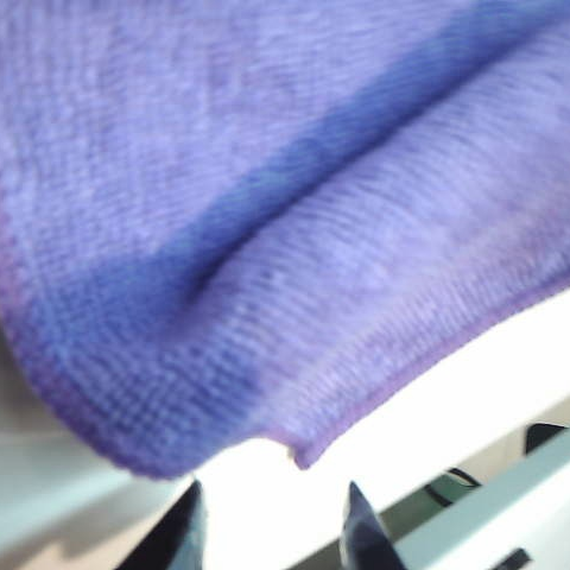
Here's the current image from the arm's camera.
Q1. Estimate how far from the lens the cloth at (249, 210) is. Answer in cm.
A1. 10.9

Q2. From the jaws, how far left or right is the cloth at (249, 210) in cm?
A2. left: 0.7

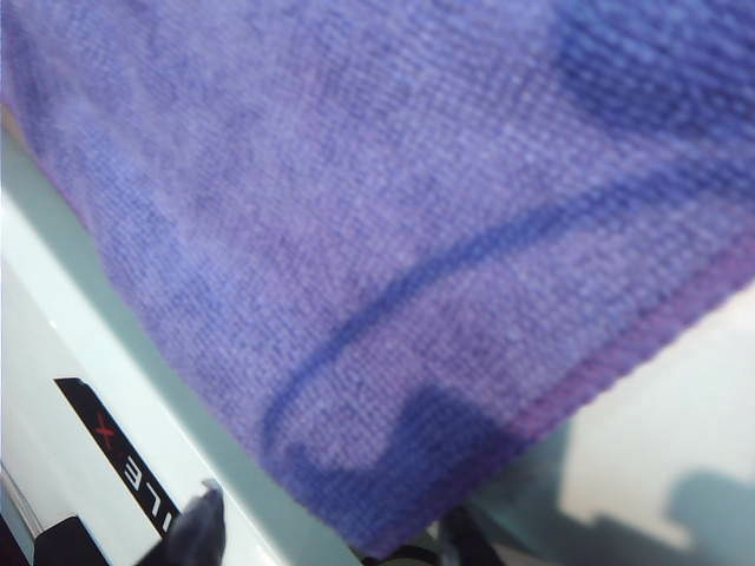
Q3. Estimate how far from the lens the cloth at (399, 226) is. Answer in cm.
A3. 8.8

Q4. From the jaws, how far left or right is the cloth in cm?
A4. right: 1.1

